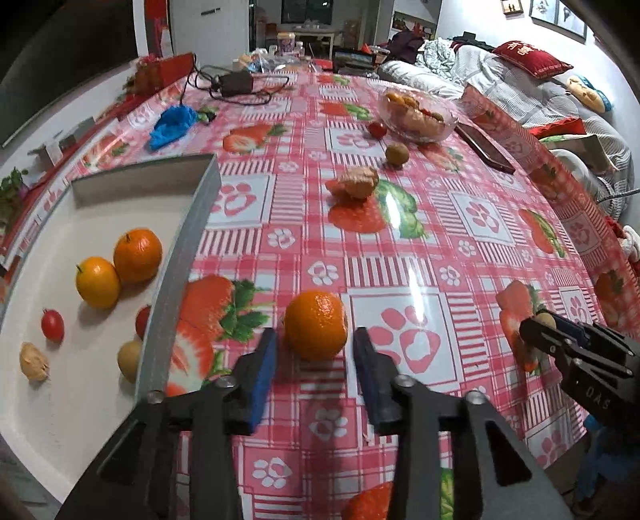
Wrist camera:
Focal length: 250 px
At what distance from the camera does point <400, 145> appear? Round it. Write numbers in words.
nine inches
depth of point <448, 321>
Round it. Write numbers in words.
six inches
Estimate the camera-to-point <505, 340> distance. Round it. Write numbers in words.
five inches
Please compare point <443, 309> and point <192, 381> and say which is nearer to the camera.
point <192, 381>
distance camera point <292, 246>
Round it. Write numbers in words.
seven inches
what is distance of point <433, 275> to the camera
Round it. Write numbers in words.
six inches
